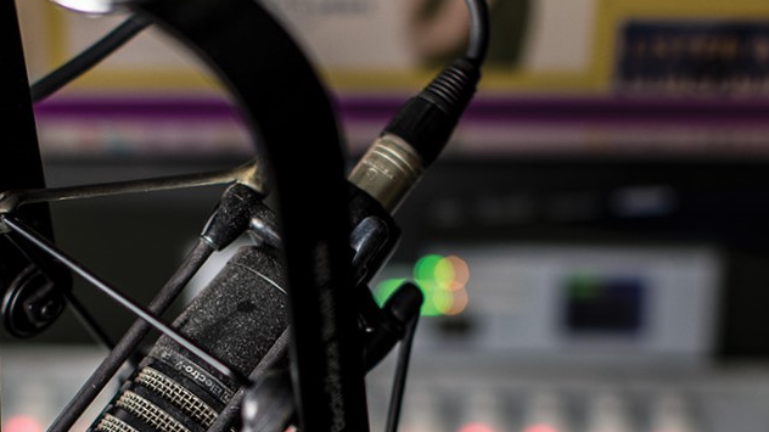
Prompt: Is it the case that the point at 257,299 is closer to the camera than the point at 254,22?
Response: no

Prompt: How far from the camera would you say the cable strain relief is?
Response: 763 mm

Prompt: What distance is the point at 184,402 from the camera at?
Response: 744 mm

